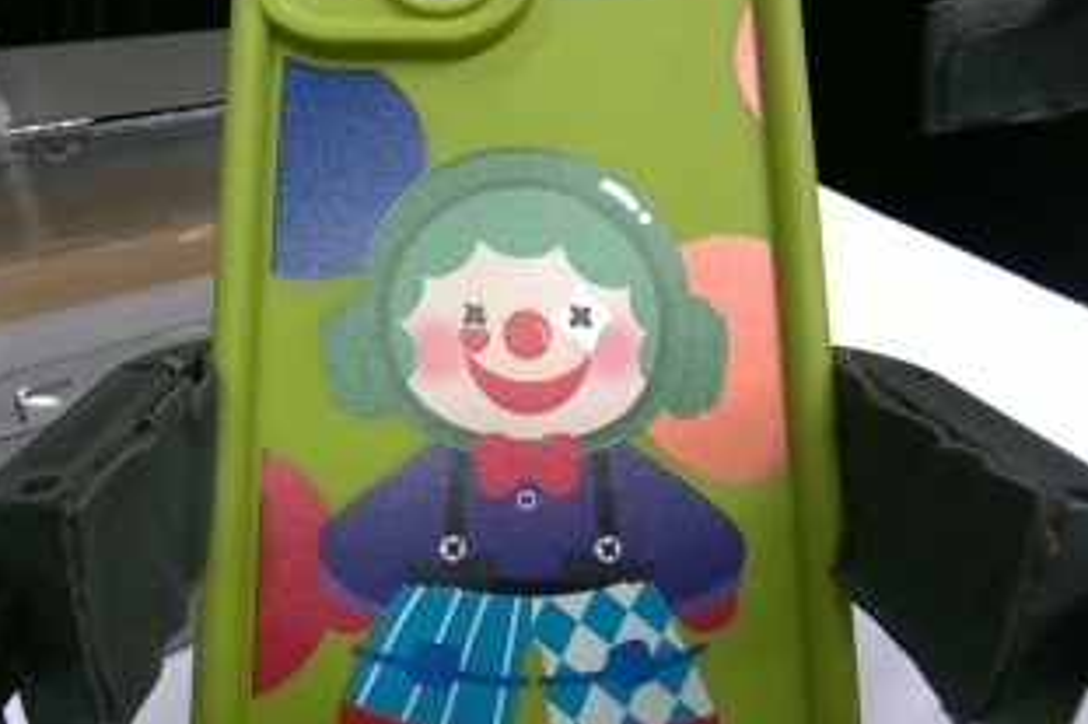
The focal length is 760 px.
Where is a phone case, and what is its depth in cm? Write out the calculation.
Pixel: (519, 599)
Opposite edges: (218, 363), (830, 363)
Span in the image = 830 - 218 = 612 px
Real span ~ 6.7 cm
Distance = focal length * real span / span in the image = 760 * 6.7 / 612 = 8.3 cm
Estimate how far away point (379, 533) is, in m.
0.081
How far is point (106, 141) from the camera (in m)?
0.297
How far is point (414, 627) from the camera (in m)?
0.079
